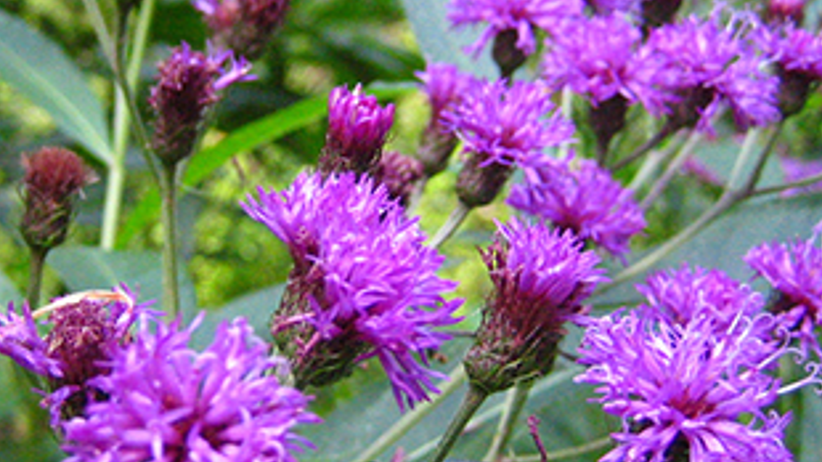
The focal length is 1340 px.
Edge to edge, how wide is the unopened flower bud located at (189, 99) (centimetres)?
0.8
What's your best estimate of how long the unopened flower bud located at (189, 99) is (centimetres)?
1.5
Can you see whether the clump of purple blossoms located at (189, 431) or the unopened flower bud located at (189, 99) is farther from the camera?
unopened flower bud
